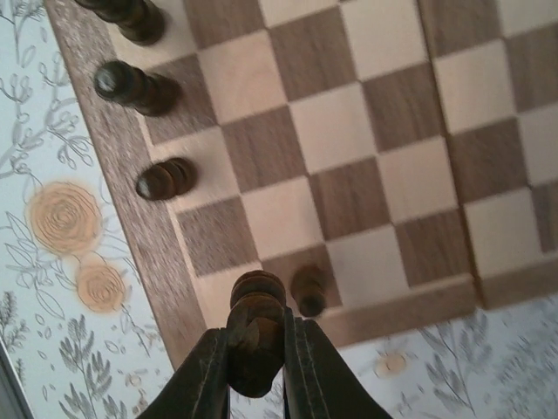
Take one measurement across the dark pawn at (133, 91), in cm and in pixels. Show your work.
Physical size ≈ 1.2 cm
Opposite edges: (128, 105), (141, 70)
Size in the image = √((141 - 128)² + (105 - 70)²) = 37 px
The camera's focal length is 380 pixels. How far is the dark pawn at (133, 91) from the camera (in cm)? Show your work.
Depth = focal length · physical size / size in the image = 380 · 1.2 / 37 = 12.3 cm
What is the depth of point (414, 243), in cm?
16.2
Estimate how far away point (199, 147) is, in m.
0.159
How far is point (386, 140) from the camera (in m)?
0.155
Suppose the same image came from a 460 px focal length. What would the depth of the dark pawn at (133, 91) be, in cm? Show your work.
Depth = focal length · physical size / size in the image = 460 · 1.2 / 37 = 14.9 cm
